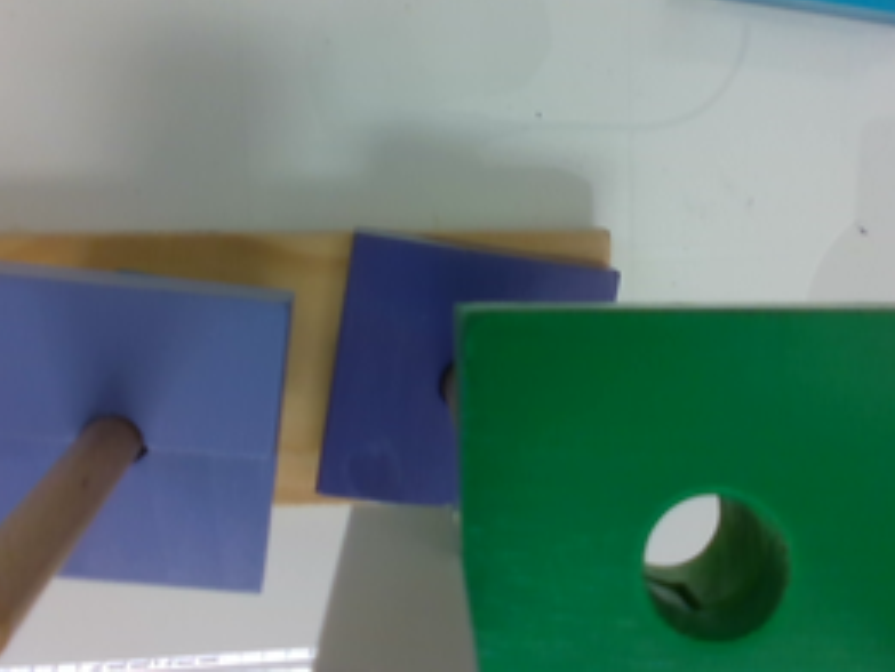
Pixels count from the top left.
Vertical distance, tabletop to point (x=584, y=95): 0 mm
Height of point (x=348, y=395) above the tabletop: 31 mm
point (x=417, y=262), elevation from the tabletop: 33 mm
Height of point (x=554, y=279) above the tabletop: 35 mm
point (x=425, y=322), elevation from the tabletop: 33 mm
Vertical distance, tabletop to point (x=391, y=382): 32 mm
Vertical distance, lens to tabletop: 335 mm
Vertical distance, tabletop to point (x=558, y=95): 0 mm
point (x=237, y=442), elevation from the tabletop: 85 mm
